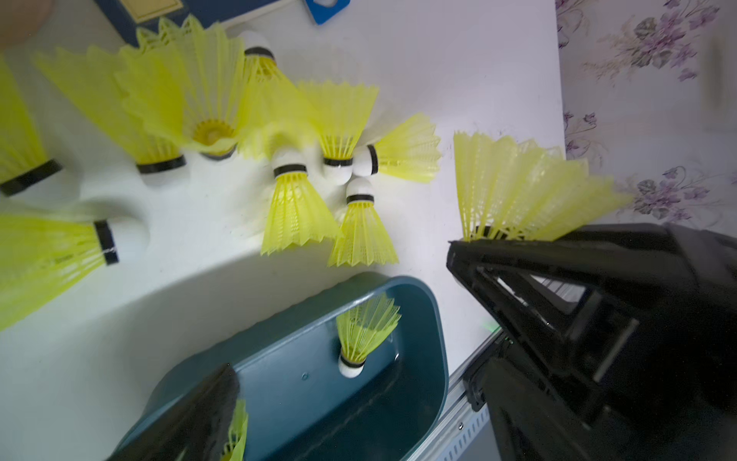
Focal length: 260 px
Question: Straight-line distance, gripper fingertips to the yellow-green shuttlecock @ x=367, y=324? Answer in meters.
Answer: 0.129 meters.

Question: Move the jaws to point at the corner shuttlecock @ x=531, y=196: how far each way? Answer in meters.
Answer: 0.083 meters to the right, then 0.043 meters up.

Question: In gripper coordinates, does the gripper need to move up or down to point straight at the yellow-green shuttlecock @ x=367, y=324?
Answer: Down.

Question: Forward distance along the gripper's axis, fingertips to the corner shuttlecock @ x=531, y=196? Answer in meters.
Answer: 0.059 meters.

